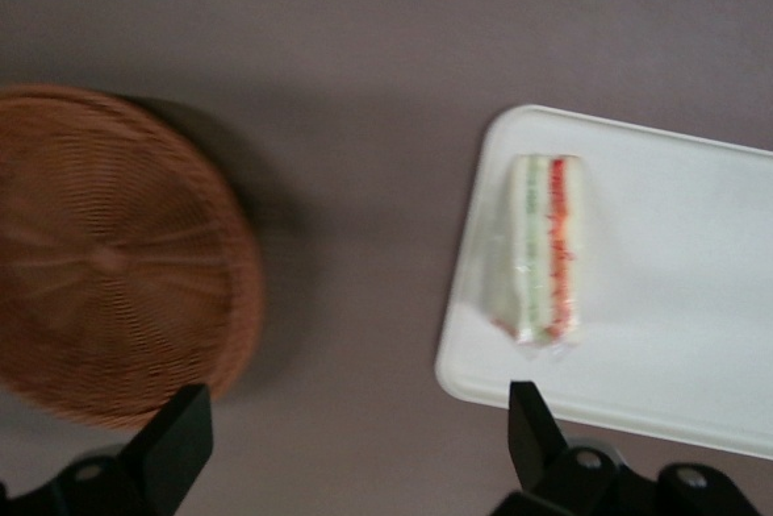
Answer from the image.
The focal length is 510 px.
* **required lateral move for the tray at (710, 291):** right
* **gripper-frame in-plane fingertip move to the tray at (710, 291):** right: 9.9in and down: 1.9in
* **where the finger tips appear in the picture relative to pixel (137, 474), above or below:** above
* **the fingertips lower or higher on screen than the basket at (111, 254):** lower
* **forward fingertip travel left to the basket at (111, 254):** 10.8in
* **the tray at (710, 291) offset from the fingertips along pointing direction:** 9.9in
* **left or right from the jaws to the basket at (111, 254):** left
